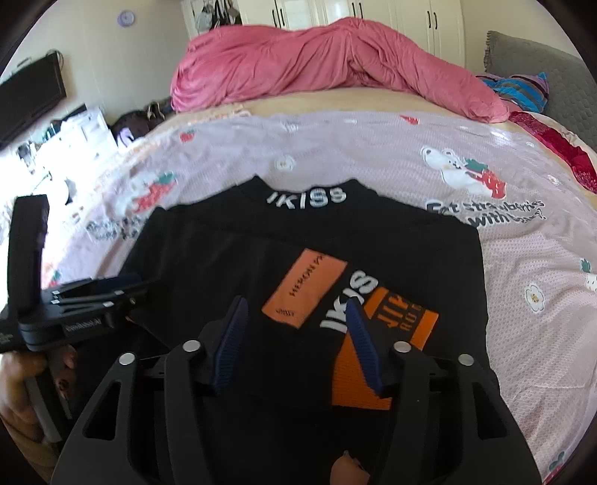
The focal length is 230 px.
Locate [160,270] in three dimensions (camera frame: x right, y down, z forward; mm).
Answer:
(-144, 27, 210)

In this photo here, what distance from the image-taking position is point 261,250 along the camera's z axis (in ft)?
0.702

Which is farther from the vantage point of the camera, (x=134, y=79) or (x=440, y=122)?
(x=134, y=79)

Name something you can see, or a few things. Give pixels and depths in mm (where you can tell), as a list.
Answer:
- dresser [71, 138]
- orange patches [356, 376]: 117 mm
- crumpled pink duvet [328, 63]: 760 mm

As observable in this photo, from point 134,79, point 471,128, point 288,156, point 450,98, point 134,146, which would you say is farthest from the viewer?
point 134,79

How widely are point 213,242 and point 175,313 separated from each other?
0.284 ft

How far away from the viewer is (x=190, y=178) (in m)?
0.363

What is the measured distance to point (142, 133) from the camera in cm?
129.5

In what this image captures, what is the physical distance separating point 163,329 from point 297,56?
1.042m

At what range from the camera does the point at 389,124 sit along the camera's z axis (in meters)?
0.413

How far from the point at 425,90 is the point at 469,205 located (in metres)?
0.756

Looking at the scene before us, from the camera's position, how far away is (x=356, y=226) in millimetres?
219

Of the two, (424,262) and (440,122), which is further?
(440,122)

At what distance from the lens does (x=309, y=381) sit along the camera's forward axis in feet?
0.402

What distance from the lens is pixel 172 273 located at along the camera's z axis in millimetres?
206

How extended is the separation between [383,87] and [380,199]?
0.957m

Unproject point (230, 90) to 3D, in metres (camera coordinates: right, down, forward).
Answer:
(-0.308, -0.713, 0.851)

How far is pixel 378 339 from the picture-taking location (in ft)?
0.263
